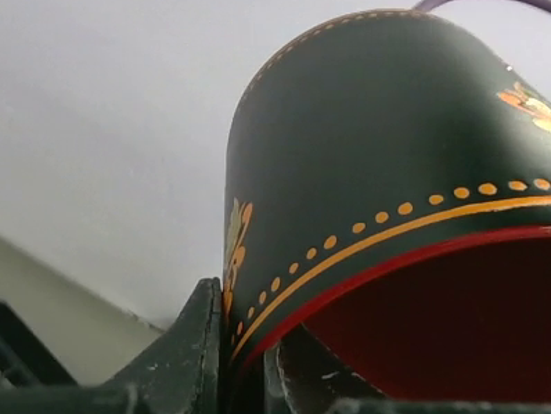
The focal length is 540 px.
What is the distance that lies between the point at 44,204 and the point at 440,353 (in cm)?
69.5

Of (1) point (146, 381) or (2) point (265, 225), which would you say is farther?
(2) point (265, 225)

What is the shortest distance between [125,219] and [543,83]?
23.28 inches

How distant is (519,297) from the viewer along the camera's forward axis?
16.2 cm

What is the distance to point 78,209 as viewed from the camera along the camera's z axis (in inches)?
29.95

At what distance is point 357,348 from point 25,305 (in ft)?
1.983

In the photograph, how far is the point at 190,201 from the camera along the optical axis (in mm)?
769

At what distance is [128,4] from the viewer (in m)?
0.629

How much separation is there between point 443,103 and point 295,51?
53 millimetres

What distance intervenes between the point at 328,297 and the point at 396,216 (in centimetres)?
1.8

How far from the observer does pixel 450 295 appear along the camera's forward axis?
173mm

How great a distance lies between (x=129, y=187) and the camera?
750 mm

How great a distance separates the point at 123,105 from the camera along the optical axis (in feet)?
2.264

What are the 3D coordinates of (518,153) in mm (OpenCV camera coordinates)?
(44, -10, 101)

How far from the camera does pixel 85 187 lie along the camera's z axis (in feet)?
2.440

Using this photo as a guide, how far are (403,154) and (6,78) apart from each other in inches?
26.75

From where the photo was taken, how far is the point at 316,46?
149 millimetres

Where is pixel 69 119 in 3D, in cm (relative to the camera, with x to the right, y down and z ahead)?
(-26.9, -11.4, 69.3)

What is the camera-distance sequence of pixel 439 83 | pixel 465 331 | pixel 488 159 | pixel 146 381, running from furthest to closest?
pixel 465 331
pixel 439 83
pixel 488 159
pixel 146 381

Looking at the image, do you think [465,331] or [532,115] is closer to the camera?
[532,115]

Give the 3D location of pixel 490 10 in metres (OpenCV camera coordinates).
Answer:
(0.254, -0.233, 0.662)

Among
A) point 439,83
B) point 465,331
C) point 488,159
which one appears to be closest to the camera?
point 488,159
